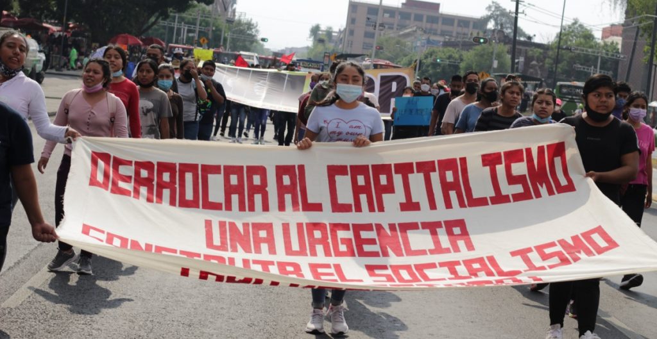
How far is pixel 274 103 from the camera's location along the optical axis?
814 inches

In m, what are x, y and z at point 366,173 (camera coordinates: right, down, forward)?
(0.25, 0.03, 6.09)

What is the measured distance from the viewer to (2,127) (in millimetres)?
4453

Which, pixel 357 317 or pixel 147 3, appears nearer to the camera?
pixel 357 317

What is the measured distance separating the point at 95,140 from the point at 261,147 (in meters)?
1.09

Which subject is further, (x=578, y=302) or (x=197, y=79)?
(x=197, y=79)

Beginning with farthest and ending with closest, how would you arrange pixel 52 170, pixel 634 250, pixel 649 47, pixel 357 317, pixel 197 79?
pixel 649 47
pixel 52 170
pixel 197 79
pixel 357 317
pixel 634 250

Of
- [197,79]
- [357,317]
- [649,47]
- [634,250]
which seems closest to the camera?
[634,250]

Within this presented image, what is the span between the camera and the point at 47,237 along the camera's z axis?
470 centimetres

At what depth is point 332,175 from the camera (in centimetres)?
604

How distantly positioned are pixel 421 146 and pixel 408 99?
27.4 feet

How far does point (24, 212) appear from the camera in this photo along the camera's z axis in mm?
9781

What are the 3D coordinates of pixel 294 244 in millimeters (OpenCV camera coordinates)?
(-204, 454, 5523)

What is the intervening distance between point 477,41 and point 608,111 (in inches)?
1937

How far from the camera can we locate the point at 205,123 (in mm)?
12367

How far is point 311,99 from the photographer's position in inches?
347

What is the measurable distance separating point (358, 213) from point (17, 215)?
505 cm

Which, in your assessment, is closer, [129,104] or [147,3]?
[129,104]

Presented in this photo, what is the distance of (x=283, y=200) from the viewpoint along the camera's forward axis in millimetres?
5887

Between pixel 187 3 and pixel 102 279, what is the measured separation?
192 feet

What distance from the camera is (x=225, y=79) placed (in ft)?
71.9

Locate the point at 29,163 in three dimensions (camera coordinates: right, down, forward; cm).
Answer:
(-152, -3, 464)

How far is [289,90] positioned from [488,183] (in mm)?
15398
